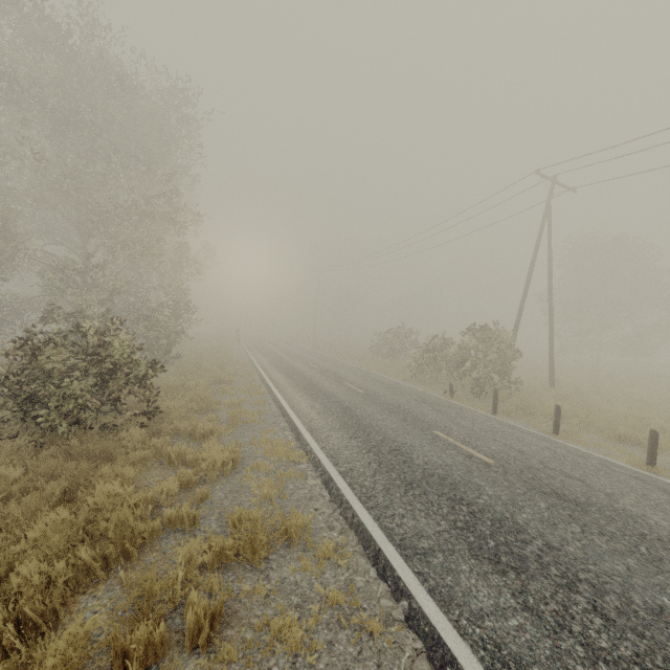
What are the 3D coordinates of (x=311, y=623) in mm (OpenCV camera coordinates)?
(-252, 3087, 3586)

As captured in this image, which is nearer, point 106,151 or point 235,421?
point 235,421

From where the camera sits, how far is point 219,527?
515cm

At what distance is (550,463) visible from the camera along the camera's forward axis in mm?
7812

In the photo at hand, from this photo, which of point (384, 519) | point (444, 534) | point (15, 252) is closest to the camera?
point (444, 534)

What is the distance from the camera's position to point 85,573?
408 cm

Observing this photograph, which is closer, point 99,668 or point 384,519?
point 99,668

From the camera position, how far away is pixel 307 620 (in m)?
3.63

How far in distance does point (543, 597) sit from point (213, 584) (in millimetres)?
3849

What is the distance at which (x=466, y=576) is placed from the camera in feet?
13.6

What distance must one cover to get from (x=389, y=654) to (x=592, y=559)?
10.3 feet

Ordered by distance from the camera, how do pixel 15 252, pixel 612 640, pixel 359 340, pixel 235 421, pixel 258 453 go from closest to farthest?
pixel 612 640
pixel 258 453
pixel 235 421
pixel 15 252
pixel 359 340

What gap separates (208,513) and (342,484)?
241 cm

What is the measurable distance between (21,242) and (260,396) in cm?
1406

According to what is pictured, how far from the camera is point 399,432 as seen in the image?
9.36m

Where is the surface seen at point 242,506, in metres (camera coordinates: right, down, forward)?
(-1.59, 2.94, 5.76)

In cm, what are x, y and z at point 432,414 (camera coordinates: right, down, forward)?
(341, 275, 1166)

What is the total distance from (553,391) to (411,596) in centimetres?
1773

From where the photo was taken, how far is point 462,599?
12.5 ft

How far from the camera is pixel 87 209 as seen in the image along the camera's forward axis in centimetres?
1667

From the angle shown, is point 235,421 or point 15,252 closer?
point 235,421
